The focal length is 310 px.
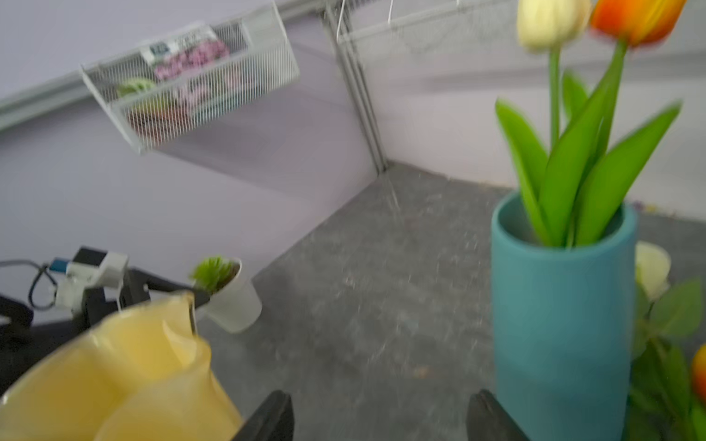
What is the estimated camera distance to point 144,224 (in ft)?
1.897

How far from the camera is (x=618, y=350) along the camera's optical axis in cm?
16.3

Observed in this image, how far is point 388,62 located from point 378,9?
94mm

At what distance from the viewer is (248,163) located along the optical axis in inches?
25.81

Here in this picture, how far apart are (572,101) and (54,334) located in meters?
0.430

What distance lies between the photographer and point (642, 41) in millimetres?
132

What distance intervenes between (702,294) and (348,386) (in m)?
0.406

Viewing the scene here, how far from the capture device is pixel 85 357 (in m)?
0.228

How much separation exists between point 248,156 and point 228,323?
309mm

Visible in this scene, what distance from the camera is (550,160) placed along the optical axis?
0.161 m

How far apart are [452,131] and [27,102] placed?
0.666m

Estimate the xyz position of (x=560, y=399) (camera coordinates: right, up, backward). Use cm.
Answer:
(12.9, -10.4, -17.9)

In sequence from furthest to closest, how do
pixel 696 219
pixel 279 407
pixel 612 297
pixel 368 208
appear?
pixel 368 208 → pixel 696 219 → pixel 612 297 → pixel 279 407

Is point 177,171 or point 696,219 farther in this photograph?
point 177,171

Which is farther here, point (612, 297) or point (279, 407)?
point (612, 297)

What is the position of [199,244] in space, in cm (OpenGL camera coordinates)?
(-29.7, -4.5, -63.3)

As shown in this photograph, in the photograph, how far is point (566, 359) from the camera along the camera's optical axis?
6.41 inches

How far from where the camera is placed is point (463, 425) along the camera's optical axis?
11.63 inches

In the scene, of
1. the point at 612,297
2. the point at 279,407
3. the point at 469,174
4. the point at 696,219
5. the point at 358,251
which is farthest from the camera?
the point at 469,174

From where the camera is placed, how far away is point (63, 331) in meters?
0.293

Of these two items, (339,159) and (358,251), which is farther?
(339,159)

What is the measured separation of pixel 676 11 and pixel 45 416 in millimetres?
397

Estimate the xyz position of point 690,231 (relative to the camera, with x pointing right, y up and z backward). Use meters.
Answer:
(0.435, -0.013, -0.366)
